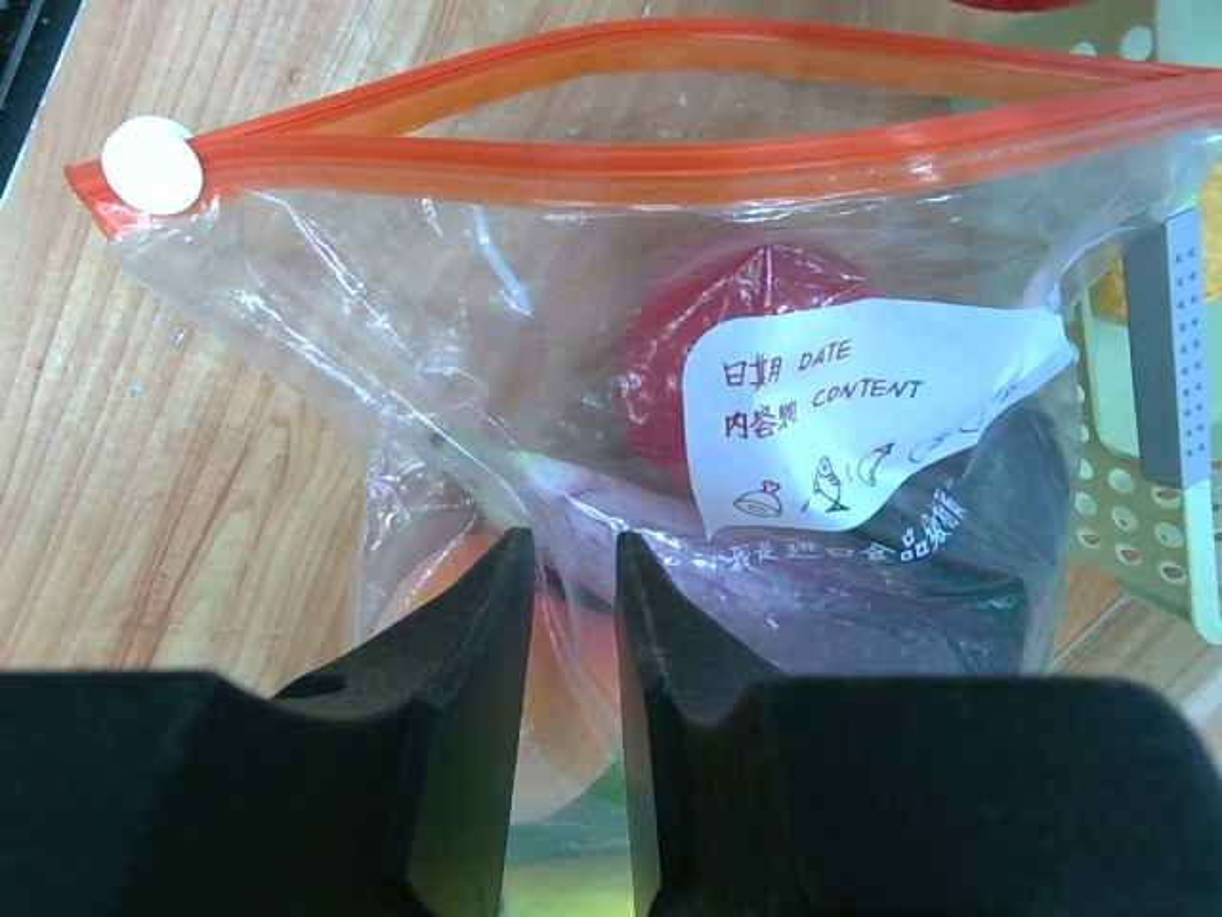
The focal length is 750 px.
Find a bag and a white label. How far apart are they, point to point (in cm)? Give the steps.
Bag: pixel (697, 285), depth ≈ 15.3 cm
White label: pixel (816, 409), depth ≈ 14.9 cm
Gap across the image ≈ 3.5 cm
Depth gap = 15.3 − 14.9 = 0.4 cm
Distance = √(gap across the image² + depth gap²) = √(3.5² + 0.4²) = 3.5 cm
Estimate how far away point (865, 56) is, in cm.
17.6
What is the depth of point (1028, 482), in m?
0.195
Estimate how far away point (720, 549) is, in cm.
16.5
